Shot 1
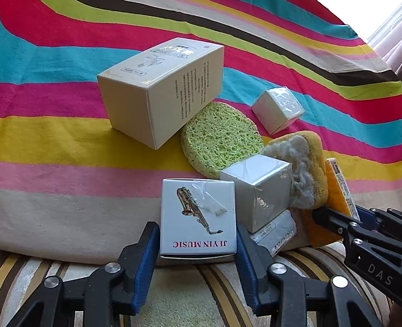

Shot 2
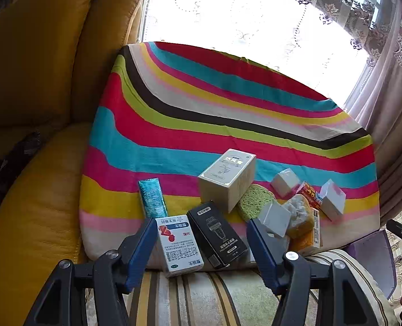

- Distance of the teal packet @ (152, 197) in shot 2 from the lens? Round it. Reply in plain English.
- 22 centimeters from the camera.
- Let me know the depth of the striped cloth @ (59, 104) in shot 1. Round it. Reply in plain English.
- Roughly 15 centimeters.
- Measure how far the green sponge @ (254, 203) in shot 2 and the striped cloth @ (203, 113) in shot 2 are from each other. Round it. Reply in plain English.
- ~28 centimeters
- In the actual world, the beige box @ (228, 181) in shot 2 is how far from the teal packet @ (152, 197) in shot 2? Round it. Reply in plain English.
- 10 centimeters or so.
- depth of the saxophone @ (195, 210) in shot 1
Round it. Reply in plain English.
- 10 centimeters from the camera.
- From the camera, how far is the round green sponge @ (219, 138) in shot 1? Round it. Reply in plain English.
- It's about 18 centimeters away.
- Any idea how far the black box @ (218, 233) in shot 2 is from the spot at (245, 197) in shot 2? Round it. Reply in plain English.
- Around 10 centimeters, point to point.
